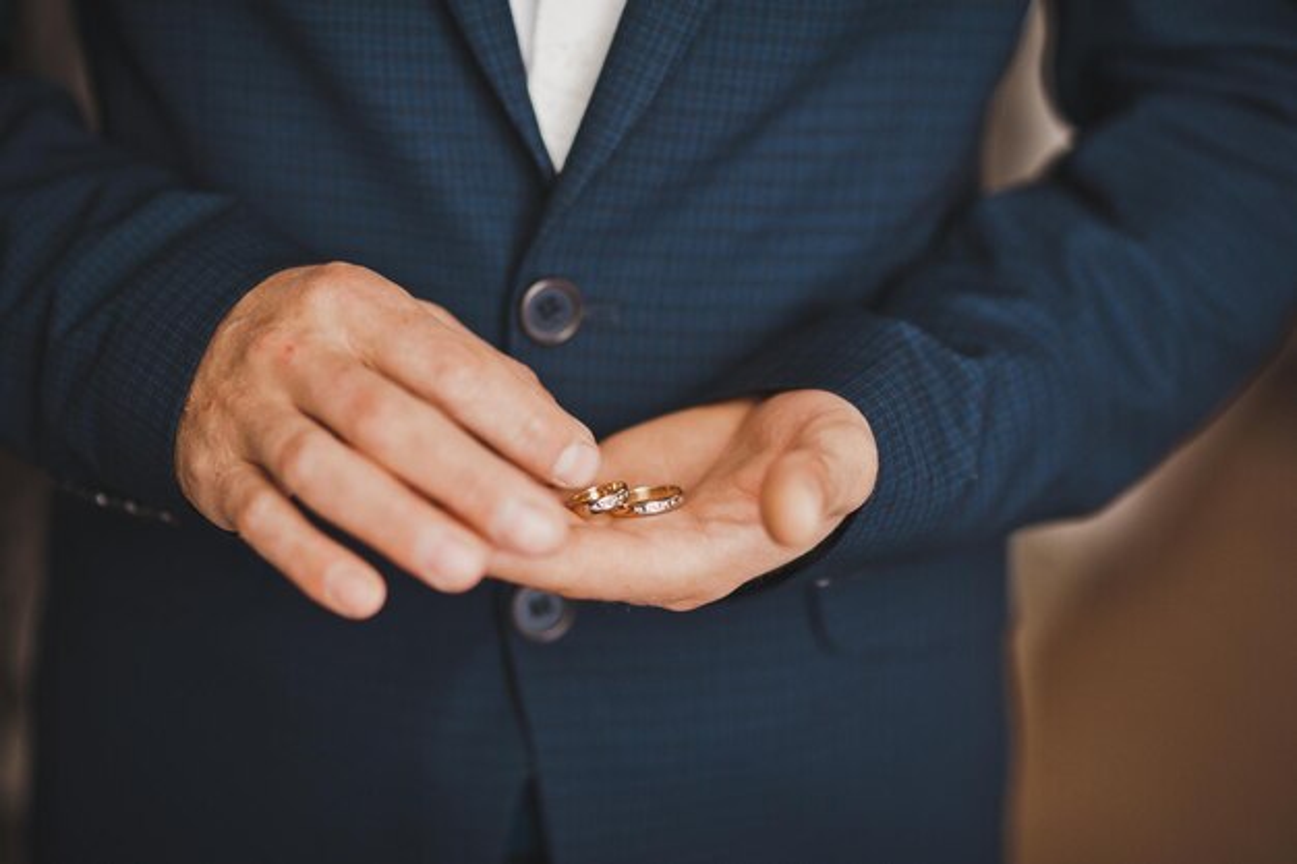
what depth is the surface at (699, 649) at
Answer in m. Just the number.
0.655
Depth of the pair of wedding rings from the viewer, in m? Just the number.
0.565
How far is the surface at (688, 465) located from the pair of wedding rings seen at (626, 500), in m? Just the number.
0.042
